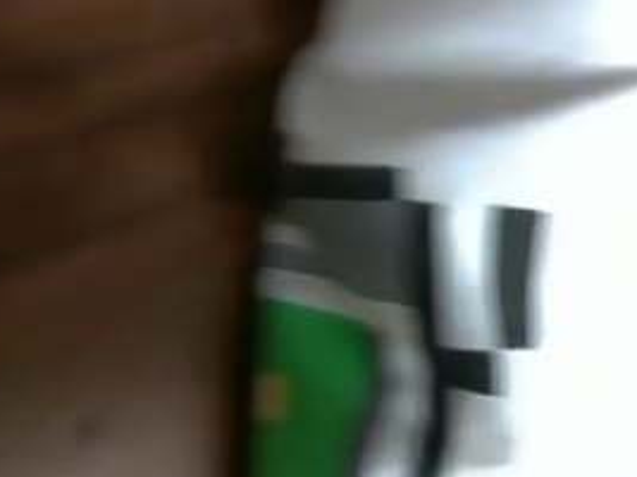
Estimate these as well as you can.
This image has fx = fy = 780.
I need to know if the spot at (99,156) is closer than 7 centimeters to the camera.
Nope.
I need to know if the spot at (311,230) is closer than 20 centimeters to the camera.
Yep.
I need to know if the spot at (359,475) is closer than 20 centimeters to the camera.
Yep.
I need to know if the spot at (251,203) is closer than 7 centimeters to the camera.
Nope.
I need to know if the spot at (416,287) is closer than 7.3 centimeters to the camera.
Nope.
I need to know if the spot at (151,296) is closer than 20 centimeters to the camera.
Yep.
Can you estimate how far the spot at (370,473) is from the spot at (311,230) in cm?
4.7 centimeters.
